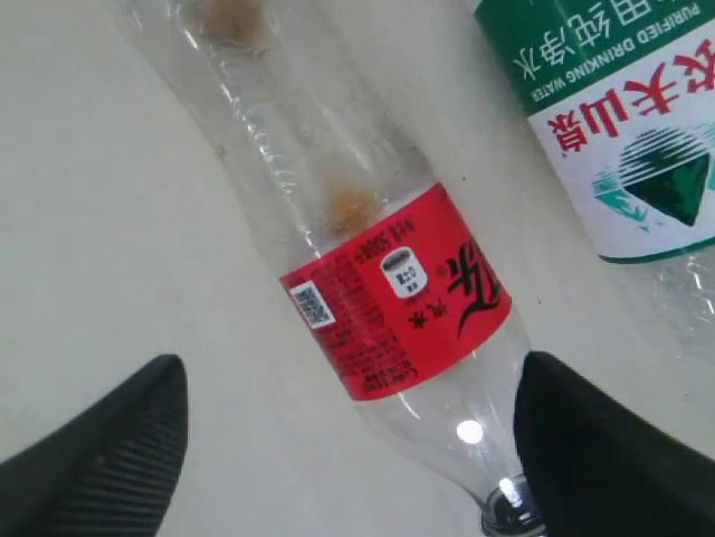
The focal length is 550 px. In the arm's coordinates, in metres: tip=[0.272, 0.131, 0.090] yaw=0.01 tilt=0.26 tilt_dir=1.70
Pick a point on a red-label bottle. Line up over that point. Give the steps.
Red-label bottle: pixel (392, 291)
Where the gripper would land: (355, 341)
Error right in the picture ≈ 0.010 m
Error up in the picture ≈ 0.016 m
Picture right, in the arm's axes = (cos(yaw), sin(yaw)) = (cos(0.01), sin(0.01)) = (1.000, 0.010)
Picture up, in the arm's axes = (-sin(yaw), cos(yaw)) = (-0.010, 1.000)
Move = error right × picture right + error up × picture up = 0.010 × (1.000, 0.010) + 0.016 × (-0.010, 1.000) = (0.010, 0.016) m
Goal = tip + move = (0.272, 0.131) + (0.010, 0.016) = (0.282, 0.147) m
Length of the move = √(0.010² + 0.016²) = 0.019 m
Lined up to begin with (within 0.02 m)? 0.019 < 0.02, so yes
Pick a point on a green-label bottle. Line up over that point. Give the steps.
Green-label bottle: pixel (603, 147)
Where the gripper would land: (355, 341)
Error right in the picture ≈ 0.070 m
Error up in the picture ≈ 0.057 m
Picture right, in the arm's axes = (cos(yaw), sin(yaw)) = (cos(0.01), sin(0.01)) = (1.000, 0.010)
Picture up, in the arm's axes = (-sin(yaw), cos(yaw)) = (-0.010, 1.000)
Move = error right × picture right + error up × picture up = 0.070 × (1.000, 0.010) + 0.057 × (-0.010, 1.000) = (0.069, 0.058) m
Goal = tip + move = (0.272, 0.131) + (0.069, 0.058) = (0.341, 0.189) m
Length of the move = √(0.069² + 0.058²) = 0.090 m
Lined up to begin with (within 0.02 m)? 0.090 ≥ 0.02, so no
